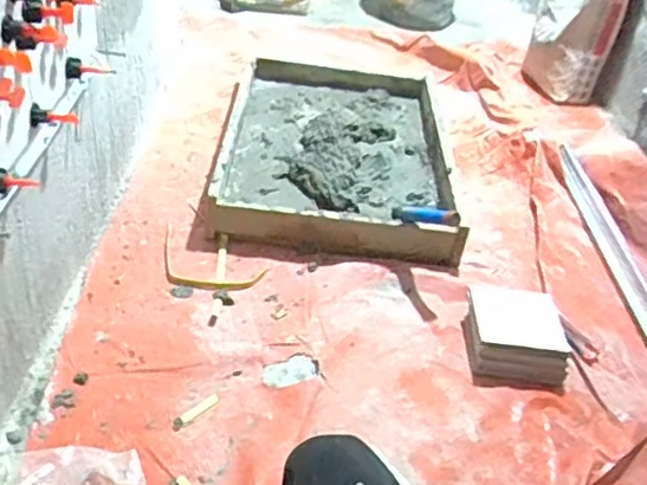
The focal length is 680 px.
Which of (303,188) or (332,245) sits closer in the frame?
(332,245)

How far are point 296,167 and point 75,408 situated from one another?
0.75 metres

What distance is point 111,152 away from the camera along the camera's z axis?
54.43 inches

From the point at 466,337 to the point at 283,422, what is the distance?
379 mm

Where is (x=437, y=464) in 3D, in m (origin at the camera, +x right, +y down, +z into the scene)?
(0.168, 0.328, 1.018)

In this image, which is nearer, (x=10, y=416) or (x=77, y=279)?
(x=10, y=416)

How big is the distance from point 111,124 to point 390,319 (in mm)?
674

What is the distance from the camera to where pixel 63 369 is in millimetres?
1049

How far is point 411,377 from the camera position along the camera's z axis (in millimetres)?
1146

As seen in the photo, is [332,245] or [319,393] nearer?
[319,393]

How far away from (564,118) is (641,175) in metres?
0.55

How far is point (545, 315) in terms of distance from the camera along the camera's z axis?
1.25 m

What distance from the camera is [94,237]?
1.27 meters

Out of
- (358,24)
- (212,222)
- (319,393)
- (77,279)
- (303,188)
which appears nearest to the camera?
(319,393)

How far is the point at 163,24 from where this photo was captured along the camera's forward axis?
2166 millimetres

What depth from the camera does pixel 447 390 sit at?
3.712 feet

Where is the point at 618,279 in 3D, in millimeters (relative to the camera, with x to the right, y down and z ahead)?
(590, 75, 1401)

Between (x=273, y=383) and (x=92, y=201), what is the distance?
1.657 feet

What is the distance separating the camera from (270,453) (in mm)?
968

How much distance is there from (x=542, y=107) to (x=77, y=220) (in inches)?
55.39

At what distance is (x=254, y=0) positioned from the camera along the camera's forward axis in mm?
2430

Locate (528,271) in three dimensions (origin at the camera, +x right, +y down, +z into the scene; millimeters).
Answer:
(414, 59, 1404)

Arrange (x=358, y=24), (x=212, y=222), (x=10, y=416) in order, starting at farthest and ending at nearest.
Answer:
(x=358, y=24)
(x=212, y=222)
(x=10, y=416)
